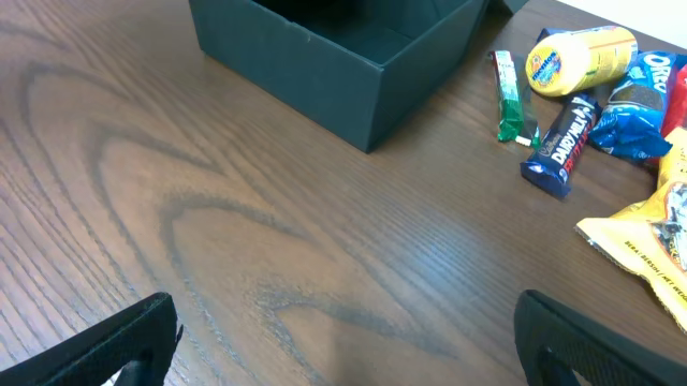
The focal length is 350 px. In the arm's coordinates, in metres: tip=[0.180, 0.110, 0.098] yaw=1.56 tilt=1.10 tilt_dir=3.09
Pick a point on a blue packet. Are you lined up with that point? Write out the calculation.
Blue packet: pixel (626, 133)
Going straight down, the gripper lands: below the image
Error right in the image ≈ 0.241 m
Error up in the image ≈ 0.181 m
Image right, in the arm's axes = (cos(yaw), sin(yaw)) = (cos(1.56), sin(1.56)) = (0.011, 1.000)
Image up, in the arm's axes = (-sin(yaw), cos(yaw)) = (-1.000, 0.011)
Move = error right × image right + error up × image up = 0.241 × (0.011, 1.000) + 0.181 × (-1.000, 0.011) = (-0.178, 0.243) m
New position = tip + move = (0.180, 0.110) + (-0.178, 0.243) = (0.002, 0.353) m
Distance to move = √((-0.178)² + 0.243²) = 0.301 m
Lined up (within 0.02 m)? 0.301 ≥ 0.02, so no
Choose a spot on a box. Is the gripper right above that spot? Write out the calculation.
Box: pixel (351, 58)
Going straight down, the gripper lands: below the image
Error right in the image ≈ 0.009 m
Error up in the image ≈ 0.171 m
Image right, in the arm's axes = (cos(yaw), sin(yaw)) = (cos(1.56), sin(1.56)) = (0.011, 1.000)
Image up, in the arm's axes = (-sin(yaw), cos(yaw)) = (-1.000, 0.011)
Move = error right × image right + error up × image up = 0.009 × (0.011, 1.000) + 0.171 × (-1.000, 0.011) = (-0.171, 0.011) m
New position = tip + move = (0.180, 0.110) + (-0.171, 0.011) = (0.009, 0.121) m
Distance to move = √((-0.171)² + 0.011²) = 0.171 m
Lined up (within 0.02 m)? 0.171 ≥ 0.02, so no
